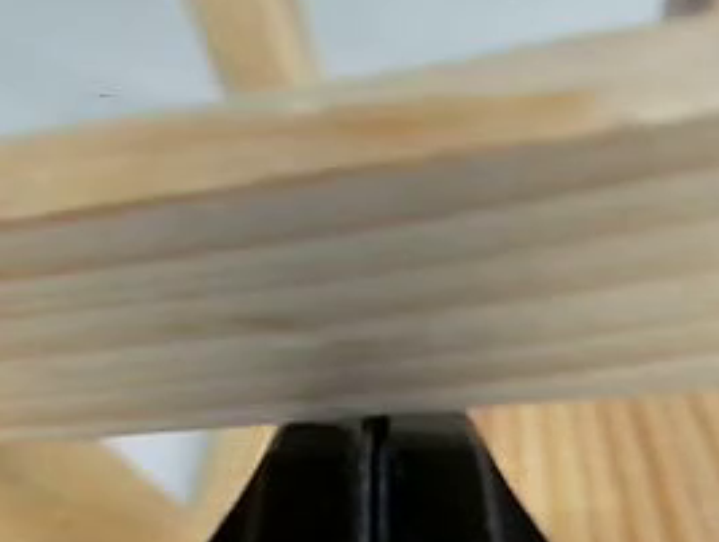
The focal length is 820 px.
the surface at (125, 467) observed depth ... 14.1 centimeters
the crossbar at (507, 252) observed depth ... 6.2 centimeters
depth reading for the surface at (407, 343) ... 7.0 centimeters
the surface at (507, 392) depth estimate ... 7.2 centimeters
